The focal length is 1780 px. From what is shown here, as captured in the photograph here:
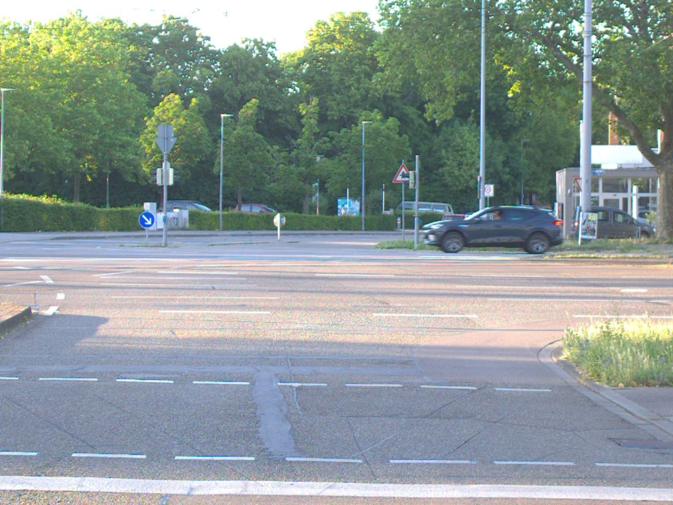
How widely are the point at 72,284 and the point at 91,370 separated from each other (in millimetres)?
14124

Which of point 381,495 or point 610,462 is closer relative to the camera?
point 381,495

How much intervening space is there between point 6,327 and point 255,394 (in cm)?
579

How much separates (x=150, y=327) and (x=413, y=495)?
1248 cm

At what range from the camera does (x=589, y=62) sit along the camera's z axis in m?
70.4

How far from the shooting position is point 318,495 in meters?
10.0

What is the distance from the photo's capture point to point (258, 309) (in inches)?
1010

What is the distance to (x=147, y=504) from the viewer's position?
953 centimetres

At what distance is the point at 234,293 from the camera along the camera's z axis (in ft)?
94.4

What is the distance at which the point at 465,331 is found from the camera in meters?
23.0

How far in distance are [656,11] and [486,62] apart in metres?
7.81

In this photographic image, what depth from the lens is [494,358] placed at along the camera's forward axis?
757 inches

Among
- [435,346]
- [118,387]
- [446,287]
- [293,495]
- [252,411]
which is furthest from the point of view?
[446,287]

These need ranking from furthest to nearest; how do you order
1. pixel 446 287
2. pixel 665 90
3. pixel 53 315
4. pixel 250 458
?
pixel 665 90, pixel 446 287, pixel 53 315, pixel 250 458

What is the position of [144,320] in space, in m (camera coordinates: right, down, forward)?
(-2.52, 0.89, 23.24)

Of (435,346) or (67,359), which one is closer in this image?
(67,359)

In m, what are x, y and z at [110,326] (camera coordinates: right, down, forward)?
(-2.83, 0.93, 22.24)

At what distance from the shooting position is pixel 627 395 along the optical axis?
16.1 meters

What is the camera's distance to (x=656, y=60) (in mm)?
63243

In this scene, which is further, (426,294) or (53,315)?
(426,294)

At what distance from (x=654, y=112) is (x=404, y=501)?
56663mm

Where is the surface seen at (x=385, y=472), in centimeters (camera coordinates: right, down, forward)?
(31, 136, 1108)

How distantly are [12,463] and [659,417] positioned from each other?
19.0 feet
